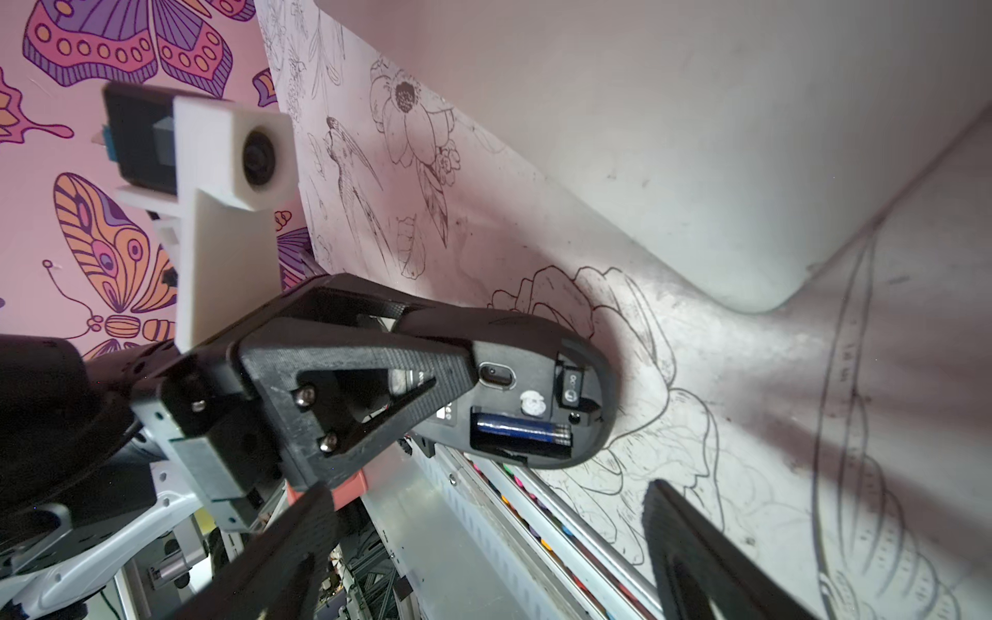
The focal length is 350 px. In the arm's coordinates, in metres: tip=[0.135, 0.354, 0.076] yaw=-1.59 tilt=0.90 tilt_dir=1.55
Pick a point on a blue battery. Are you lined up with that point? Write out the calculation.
Blue battery: at (497, 424)
Going straight down, the gripper lands at: (615, 405)
Error right in the image ≈ -0.033 m
Error up in the image ≈ -0.018 m
Image right, in the arm's axes = (cos(yaw), sin(yaw)) = (cos(-1.59), sin(-1.59)) = (-0.019, -1.000)
Image up, in the arm's axes = (-sin(yaw), cos(yaw)) = (1.000, -0.019)
Move = error right · image right + error up · image up = -0.033 · (-0.019, -1.000) + (-0.018) · (1.000, -0.019) = (-0.017, 0.033) m
New position = tip + move = (0.135, 0.354) + (-0.017, 0.033) = (0.118, 0.387) m
Distance to move = √((-0.017)² + 0.033²) = 0.037 m
Lined up (within 0.02 m)? 0.037 ≥ 0.02, so no
